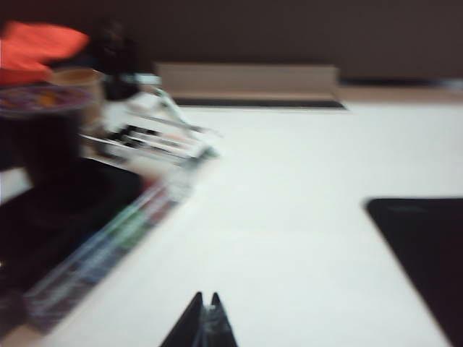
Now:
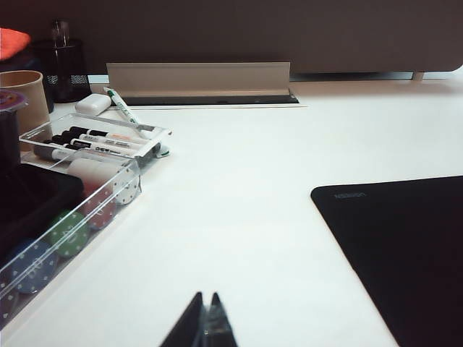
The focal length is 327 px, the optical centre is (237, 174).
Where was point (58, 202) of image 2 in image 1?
[120, 197]
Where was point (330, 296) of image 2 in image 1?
[388, 312]
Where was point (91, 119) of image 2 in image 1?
[145, 119]
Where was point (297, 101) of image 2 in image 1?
[344, 107]
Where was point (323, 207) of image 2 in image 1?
[379, 219]
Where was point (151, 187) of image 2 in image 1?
[202, 187]
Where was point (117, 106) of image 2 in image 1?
[168, 107]
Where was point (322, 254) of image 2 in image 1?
[378, 267]
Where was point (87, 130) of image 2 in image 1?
[140, 128]
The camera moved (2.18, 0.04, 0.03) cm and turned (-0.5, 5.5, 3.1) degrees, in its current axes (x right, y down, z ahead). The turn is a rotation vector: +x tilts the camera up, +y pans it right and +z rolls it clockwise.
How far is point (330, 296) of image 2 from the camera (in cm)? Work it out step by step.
Same point in image 1: (388, 312)
Lens distortion: small
Without the rotation = (388, 312) rotated by (0.5, -5.5, -3.1) degrees = (358, 296)
Shift in x = 358 - 330 = 28 px
Pixels from centre = 358 - 237 = 121 px
Depth = (focal length × move right - pixels from centre × move ahead) / shift = (327 × 2.18 - 121 × 0.03) / 28 = (712.86 - 3.63) / 28 = 709.23 / 28 = 25.3 cm
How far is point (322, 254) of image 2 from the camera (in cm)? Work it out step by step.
Same point in image 1: (378, 267)
Lens distortion: small
Without the rotation = (378, 267) rotated by (0.5, -5.5, -3.1) degrees = (346, 254)
Shift in x = 346 - 322 = 24 px
Pixels from centre = 346 - 237 = 109 px
Depth = (focal length × move right - pixels from centre × move ahead) / shift = (327 × 2.18 - 109 × 0.03) / 24 = (712.86 - 3.27) / 24 = 709.59 / 24 = 29.6 cm
